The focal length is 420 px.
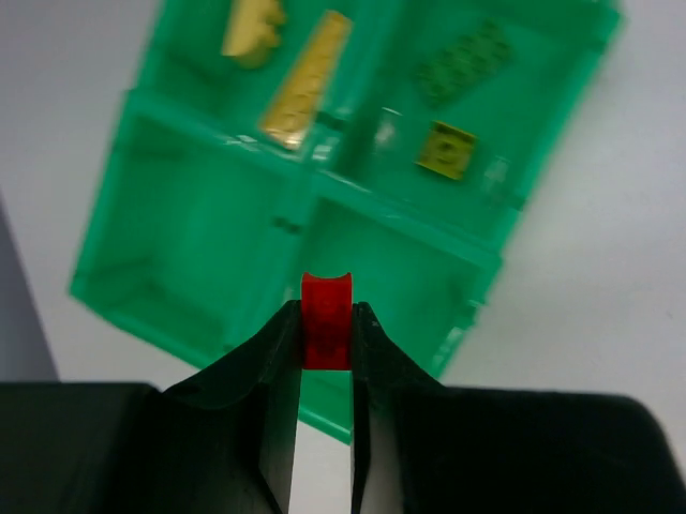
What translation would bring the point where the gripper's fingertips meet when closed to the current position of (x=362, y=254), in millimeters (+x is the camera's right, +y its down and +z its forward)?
(23, -24, 168)

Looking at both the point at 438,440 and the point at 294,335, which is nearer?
the point at 438,440

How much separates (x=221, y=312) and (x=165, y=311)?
0.043 meters

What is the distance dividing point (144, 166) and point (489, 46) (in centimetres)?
24.5

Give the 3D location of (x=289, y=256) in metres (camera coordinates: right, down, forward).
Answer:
(-0.029, -0.004, 0.247)

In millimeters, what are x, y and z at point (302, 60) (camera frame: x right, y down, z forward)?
(-26, -144, 294)

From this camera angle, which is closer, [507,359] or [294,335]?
[294,335]

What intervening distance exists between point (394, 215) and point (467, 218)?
95 mm

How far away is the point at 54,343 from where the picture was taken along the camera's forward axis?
1.253ft

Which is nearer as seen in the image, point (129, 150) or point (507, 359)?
point (129, 150)

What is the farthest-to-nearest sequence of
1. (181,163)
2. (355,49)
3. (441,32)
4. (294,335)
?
(181,163) > (441,32) > (355,49) > (294,335)

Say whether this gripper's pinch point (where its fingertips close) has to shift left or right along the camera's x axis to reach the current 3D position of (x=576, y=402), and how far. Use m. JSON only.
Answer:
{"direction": "right", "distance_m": 0.024}

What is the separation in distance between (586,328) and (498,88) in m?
0.186

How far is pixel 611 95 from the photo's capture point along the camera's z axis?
285mm

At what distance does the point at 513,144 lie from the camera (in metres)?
0.291

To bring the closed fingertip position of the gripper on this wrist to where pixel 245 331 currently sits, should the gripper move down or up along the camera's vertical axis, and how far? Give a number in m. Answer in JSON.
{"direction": "down", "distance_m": 0.025}

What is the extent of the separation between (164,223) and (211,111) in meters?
0.094

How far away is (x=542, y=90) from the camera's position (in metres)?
0.280

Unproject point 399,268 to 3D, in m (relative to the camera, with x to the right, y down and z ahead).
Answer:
(0.045, 0.003, 0.315)

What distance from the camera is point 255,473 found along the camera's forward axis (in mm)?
67

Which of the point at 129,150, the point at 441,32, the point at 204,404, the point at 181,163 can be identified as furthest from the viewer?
the point at 181,163

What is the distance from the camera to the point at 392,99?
0.302 m

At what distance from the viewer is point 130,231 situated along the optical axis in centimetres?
29.4

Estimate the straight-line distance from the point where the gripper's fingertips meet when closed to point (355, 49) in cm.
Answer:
15.7

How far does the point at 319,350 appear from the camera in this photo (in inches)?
5.23

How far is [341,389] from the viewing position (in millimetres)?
332

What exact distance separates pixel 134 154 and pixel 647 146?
34.3 cm
